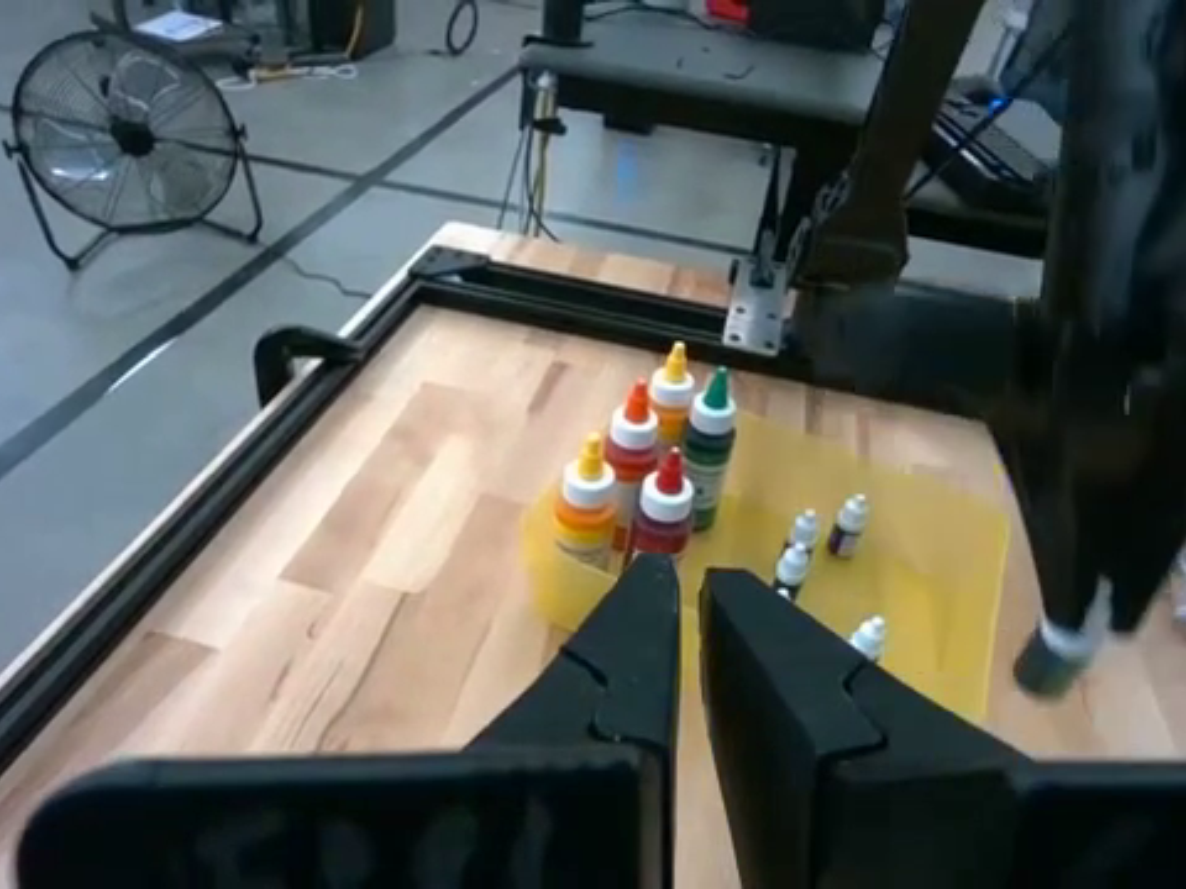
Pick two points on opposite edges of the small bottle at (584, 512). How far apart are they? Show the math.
True size ~ 6.7 cm
Endpoints: (584, 443), (584, 561)
Size in pixels = 561 - 443 = 118 px
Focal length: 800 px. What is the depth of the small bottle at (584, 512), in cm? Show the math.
Depth = focal length * true size / size in pixels = 800 * 6.7 / 118 = 45.4 cm
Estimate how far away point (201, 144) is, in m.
2.453
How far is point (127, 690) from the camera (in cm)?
40.7
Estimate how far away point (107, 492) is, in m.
1.680
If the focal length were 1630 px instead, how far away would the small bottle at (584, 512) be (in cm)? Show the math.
Depth = focal length * true size / size in pixels = 1630 * 6.7 / 118 = 92.6 cm
